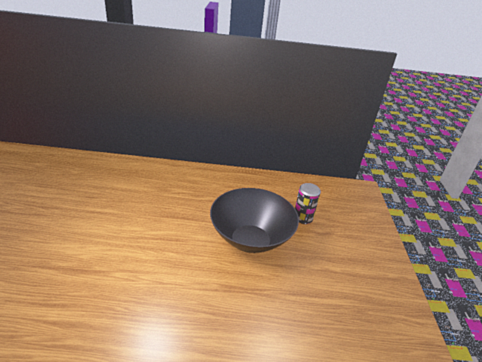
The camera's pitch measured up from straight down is 55°.
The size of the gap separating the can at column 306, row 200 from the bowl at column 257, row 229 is 4.6cm.
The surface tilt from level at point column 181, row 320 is 0°.
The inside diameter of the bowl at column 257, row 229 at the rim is 24.8cm.
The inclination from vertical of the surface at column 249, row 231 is 90°.
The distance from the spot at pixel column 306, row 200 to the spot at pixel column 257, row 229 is 17.3cm.
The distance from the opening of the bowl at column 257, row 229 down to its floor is 9.5cm.
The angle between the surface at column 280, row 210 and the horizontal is 57°.
